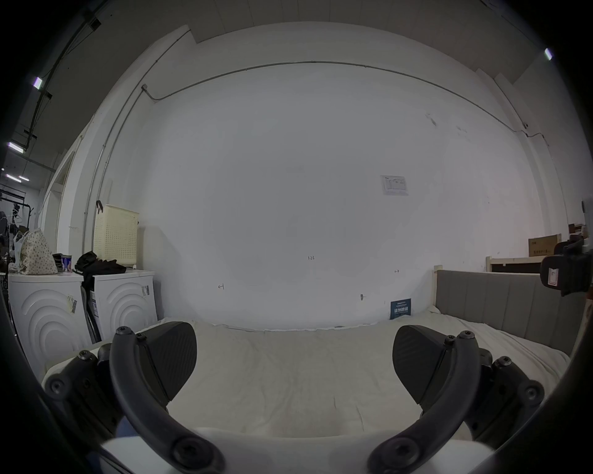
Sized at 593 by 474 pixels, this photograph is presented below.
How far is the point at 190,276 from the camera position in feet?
3.833

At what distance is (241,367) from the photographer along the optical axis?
565 mm

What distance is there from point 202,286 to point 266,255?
54.9 cm

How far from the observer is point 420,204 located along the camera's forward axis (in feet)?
3.736

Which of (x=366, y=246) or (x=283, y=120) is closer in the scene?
(x=366, y=246)

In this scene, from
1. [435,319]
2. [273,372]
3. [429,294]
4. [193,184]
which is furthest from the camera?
[193,184]

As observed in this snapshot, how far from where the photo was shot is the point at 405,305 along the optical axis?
1.059 meters

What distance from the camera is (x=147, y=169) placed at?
1319 mm

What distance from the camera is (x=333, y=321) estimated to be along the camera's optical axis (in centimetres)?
107.7

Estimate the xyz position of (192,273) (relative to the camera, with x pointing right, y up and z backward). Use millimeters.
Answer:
(-791, -271, -1170)

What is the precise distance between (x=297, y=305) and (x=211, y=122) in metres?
1.745

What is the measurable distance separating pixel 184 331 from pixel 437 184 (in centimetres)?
173.1

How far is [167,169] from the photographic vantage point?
1.289 metres

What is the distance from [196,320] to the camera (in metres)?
1.044

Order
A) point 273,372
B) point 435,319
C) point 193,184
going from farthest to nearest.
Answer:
point 193,184
point 435,319
point 273,372

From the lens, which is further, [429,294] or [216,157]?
[216,157]

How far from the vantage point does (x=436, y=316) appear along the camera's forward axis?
844 mm

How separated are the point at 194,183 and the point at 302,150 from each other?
911 millimetres

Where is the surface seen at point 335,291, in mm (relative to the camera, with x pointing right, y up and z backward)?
(252, -353, -1104)

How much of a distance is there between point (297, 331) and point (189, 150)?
67.59 inches

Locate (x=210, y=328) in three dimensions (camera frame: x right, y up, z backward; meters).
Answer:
(-0.550, -0.576, -0.940)

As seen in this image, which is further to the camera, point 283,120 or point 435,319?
point 283,120

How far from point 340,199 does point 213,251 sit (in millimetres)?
967
